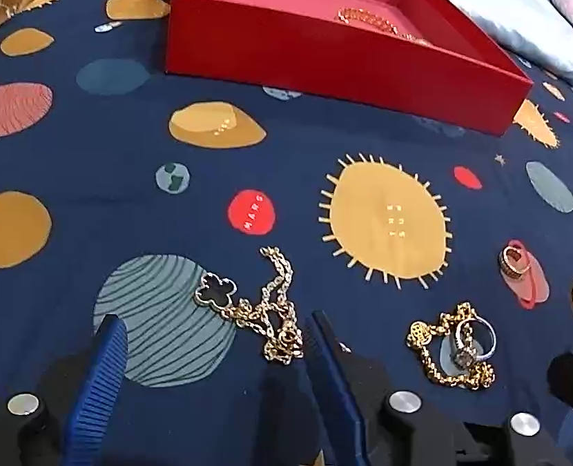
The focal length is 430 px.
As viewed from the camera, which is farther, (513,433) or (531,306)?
(531,306)

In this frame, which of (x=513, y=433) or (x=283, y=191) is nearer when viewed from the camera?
(x=513, y=433)

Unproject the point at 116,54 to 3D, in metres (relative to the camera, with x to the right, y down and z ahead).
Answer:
(-0.099, -0.107, 0.223)

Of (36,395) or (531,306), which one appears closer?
(36,395)

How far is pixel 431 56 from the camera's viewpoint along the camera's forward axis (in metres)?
0.224

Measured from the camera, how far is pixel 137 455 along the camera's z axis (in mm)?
102

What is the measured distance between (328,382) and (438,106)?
0.704 feet

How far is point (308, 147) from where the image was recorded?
20.8 cm

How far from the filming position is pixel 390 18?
38.5 centimetres

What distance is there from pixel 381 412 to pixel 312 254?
91 mm

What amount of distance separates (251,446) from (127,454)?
3.6 centimetres

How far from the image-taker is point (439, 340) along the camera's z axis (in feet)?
0.518

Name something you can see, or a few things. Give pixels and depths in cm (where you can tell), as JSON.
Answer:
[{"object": "black clover pendant", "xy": [217, 291], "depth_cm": 14.4}, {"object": "gold bracelet", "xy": [371, 21]}, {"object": "red box", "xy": [322, 52], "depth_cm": 21.9}]

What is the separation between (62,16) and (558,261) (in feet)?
1.193

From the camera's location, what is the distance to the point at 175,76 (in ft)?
0.724

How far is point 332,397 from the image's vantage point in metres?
0.093

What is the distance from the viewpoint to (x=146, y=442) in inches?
4.15

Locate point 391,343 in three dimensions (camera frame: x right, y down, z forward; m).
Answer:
(0.040, 0.041, 0.151)
